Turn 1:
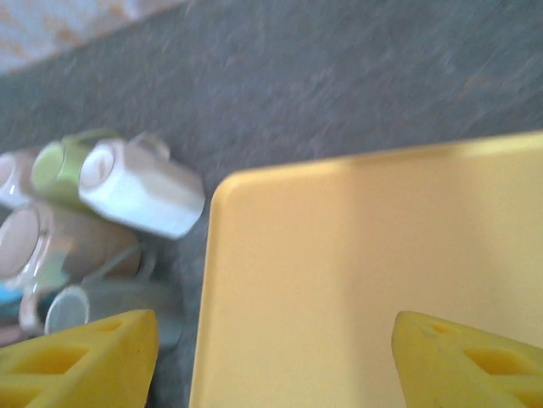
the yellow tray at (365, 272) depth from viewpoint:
0.282 m
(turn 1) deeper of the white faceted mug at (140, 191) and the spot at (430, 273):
The white faceted mug at (140, 191)
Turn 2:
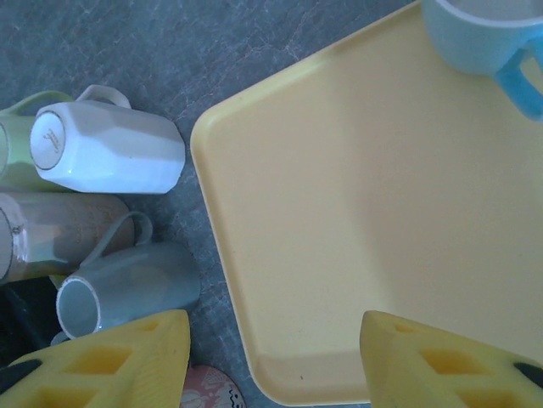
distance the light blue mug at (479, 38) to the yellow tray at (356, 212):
0.140 m
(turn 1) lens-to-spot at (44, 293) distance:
0.313 m
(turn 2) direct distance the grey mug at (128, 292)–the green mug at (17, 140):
0.172 m
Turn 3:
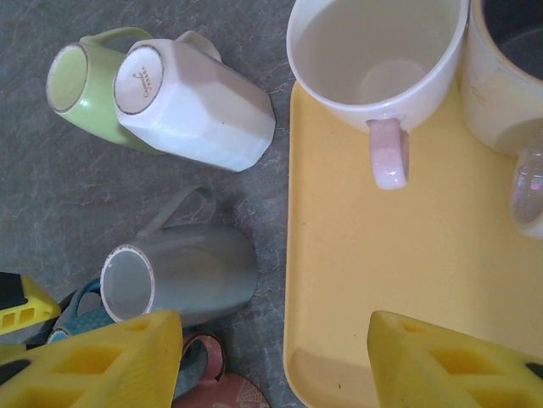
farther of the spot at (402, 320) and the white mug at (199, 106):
The white mug at (199, 106)
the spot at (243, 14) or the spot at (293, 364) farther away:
The spot at (243, 14)
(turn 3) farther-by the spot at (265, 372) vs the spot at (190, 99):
0.068 m
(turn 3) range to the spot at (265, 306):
0.280 m
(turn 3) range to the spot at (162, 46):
0.204 m
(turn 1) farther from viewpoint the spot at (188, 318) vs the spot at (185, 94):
The spot at (185, 94)
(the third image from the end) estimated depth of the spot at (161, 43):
0.513 m
